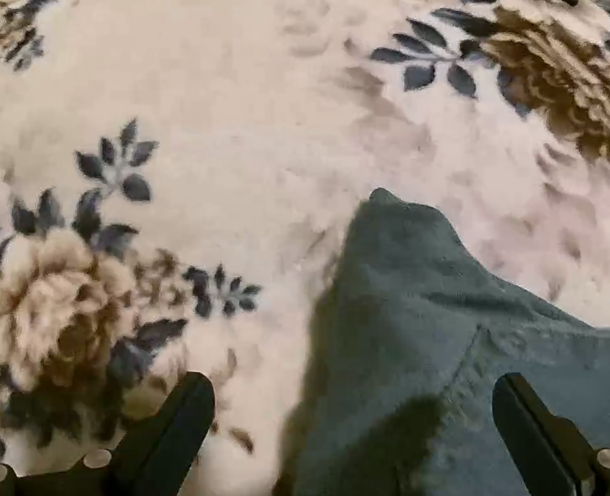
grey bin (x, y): Not visible.
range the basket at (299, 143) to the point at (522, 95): Not in this picture.
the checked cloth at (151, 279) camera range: Not in view.
Euclidean distance the floral blanket at (191, 97) to the point at (32, 165): 11 centimeters.
Euclidean the point at (187, 77)–the point at (325, 15): 10 centimeters.
depth reading for the point at (269, 184): 20 centimeters.
